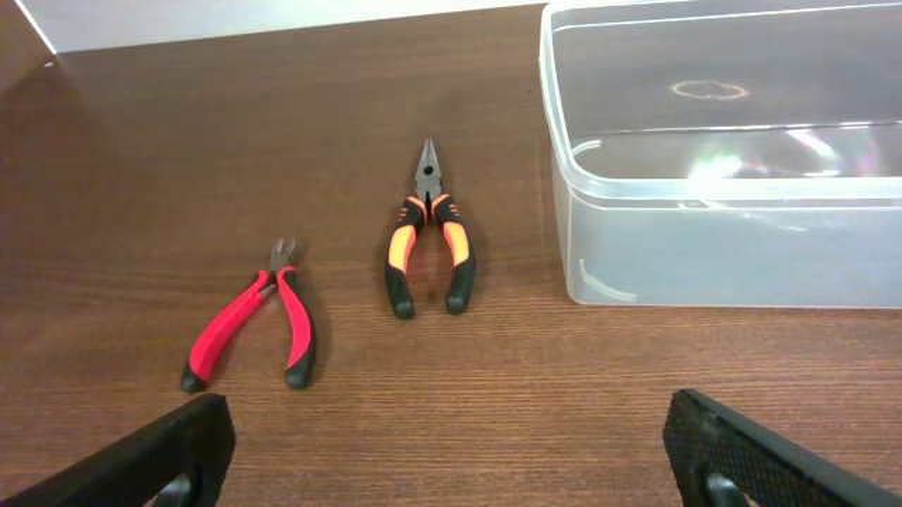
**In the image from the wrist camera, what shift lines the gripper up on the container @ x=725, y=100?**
right 192 mm; up 29 mm

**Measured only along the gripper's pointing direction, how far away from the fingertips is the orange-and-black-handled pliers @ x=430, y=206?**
226 mm

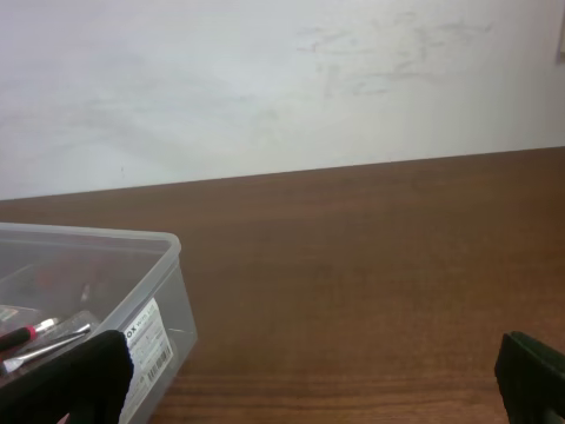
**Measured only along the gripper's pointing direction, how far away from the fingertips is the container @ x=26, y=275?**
227 mm

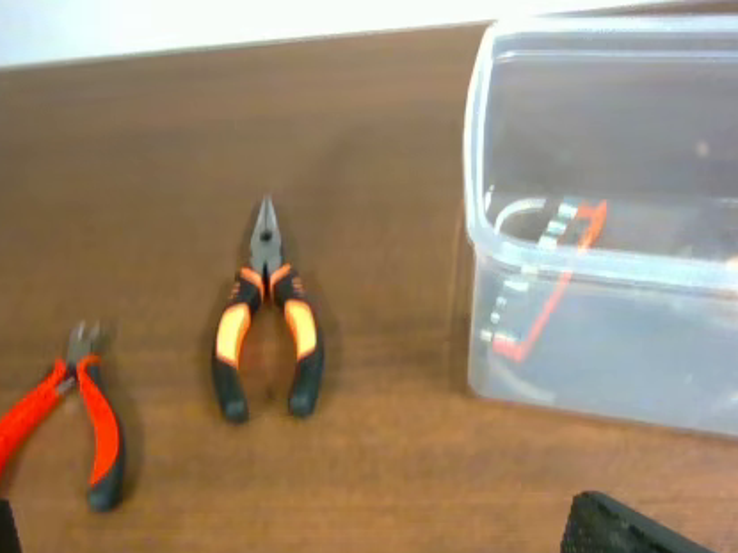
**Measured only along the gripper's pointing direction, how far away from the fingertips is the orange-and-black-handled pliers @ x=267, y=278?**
226 mm

